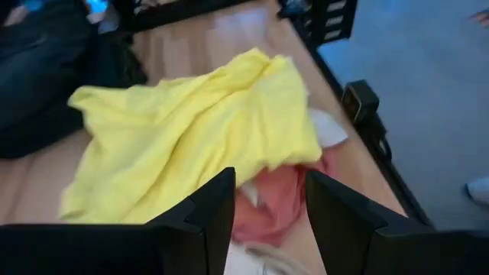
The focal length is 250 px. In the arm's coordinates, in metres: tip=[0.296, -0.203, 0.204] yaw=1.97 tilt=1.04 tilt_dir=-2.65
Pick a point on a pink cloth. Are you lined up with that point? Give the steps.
Pink cloth: at (275, 194)
Going straight down, the gripper lands: below the picture
Offset right in the picture ≈ -0.004 m
Offset up in the picture ≈ 0.081 m
Picture right, in the arm's axes = (cos(yaw), sin(yaw)) = (cos(1.97), sin(1.97)) = (-0.389, 0.921)
Picture up, in the arm's axes = (-sin(yaw), cos(yaw)) = (-0.921, -0.389)
Move = offset right * picture right + offset up * picture up = -0.004 * (-0.389, 0.921) + 0.081 * (-0.921, -0.389) = (-0.073, -0.035) m
New position = tip + move = (0.296, -0.203) + (-0.073, -0.035) = (0.223, -0.238) m
Length of the move = sqrt((-0.073)^2 + (-0.035)^2) = 0.081 m
Lined up (within 0.02 m)? 0.081 >= 0.02, so no
